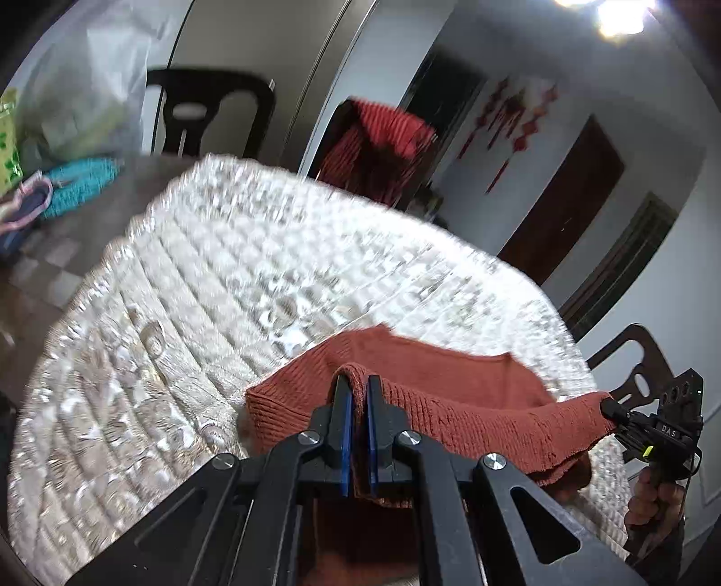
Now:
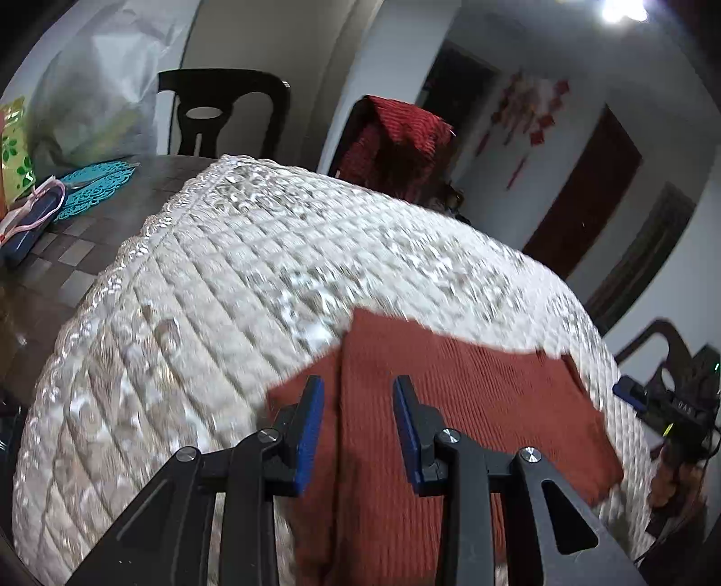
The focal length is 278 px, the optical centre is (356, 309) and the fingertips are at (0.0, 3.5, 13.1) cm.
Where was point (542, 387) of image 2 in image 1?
[509, 393]
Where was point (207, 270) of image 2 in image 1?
[190, 274]
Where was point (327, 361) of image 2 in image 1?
[302, 363]
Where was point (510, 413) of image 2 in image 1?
[477, 418]
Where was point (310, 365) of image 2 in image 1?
[285, 367]
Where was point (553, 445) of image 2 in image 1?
[520, 452]
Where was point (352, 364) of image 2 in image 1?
[329, 366]
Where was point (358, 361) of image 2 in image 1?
[334, 363]
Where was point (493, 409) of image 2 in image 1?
[460, 413]
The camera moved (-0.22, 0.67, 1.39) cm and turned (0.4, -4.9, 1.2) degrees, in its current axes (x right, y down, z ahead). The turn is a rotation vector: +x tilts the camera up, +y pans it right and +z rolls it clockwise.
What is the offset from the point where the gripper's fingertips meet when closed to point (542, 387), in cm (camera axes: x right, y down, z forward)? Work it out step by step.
Same point in image 1: (509, 393)
Lens distortion: too large to triangulate
Depth by eye ≈ 24.8 cm
Right of the camera ≈ 20.4 cm
Down from the camera ≈ 8.5 cm
From the fingertips = (right, down, depth) - fingertips = (20.4, 8.5, 24.8) - (0.0, 3.5, 13.1) = (20.4, 5.0, 11.7) cm
Would the fingertips close on that exact spot? no
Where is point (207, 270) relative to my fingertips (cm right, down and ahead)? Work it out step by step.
Same point in image 1: (190, 274)
Lens distortion: too large to triangulate
Depth by eye ≈ 22.1 cm
Right of the camera ≈ -13.3 cm
Down from the camera ≈ -3.5 cm
From the fingertips = (right, down, depth) - fingertips = (-13.3, -3.5, 22.1) - (0.0, 3.5, 13.1) = (-13.3, -7.0, 9.0) cm
Would the fingertips close on that exact spot? no
